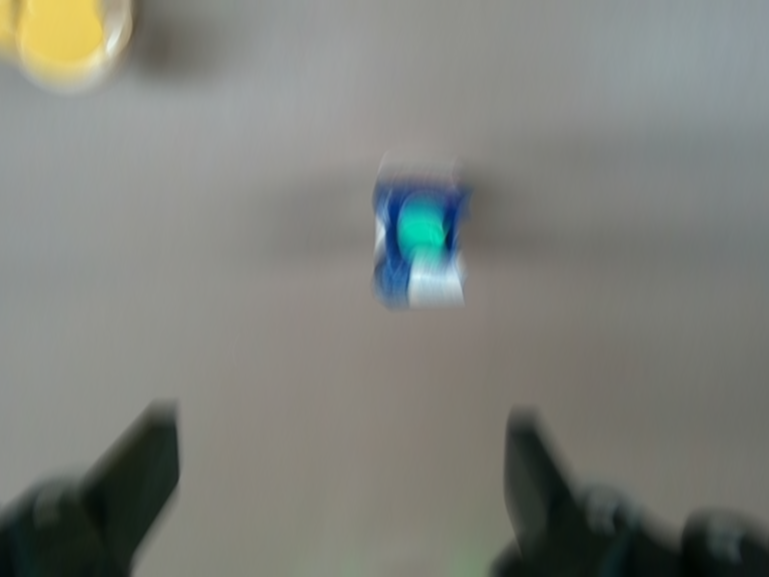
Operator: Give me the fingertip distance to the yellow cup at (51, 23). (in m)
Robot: About 0.400 m
